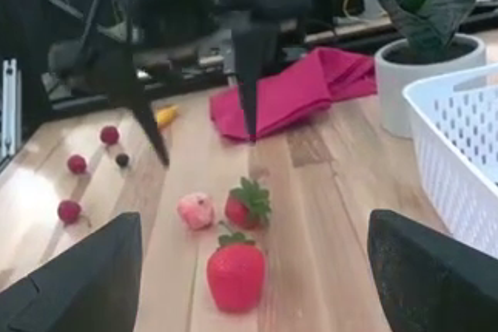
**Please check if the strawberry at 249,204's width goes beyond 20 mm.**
Yes

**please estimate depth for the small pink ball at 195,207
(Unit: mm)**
~415 mm

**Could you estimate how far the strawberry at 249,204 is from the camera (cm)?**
~39.9 cm

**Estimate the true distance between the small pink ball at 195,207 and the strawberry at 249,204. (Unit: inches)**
~1.8 in

